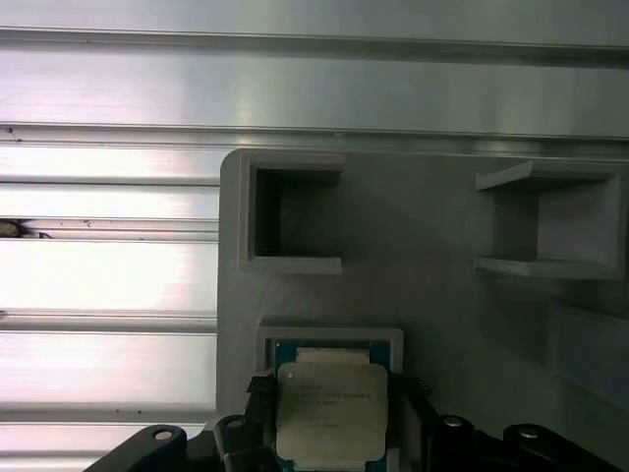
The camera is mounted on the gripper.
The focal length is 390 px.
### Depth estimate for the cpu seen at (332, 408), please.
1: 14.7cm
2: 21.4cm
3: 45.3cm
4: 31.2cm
1

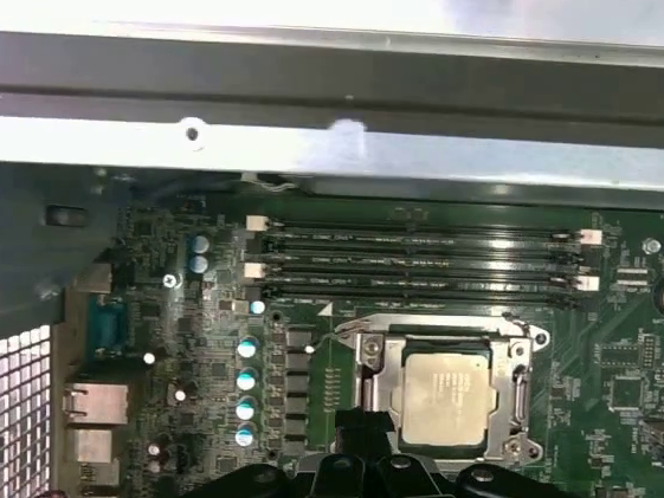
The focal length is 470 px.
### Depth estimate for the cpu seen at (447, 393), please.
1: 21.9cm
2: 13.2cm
1

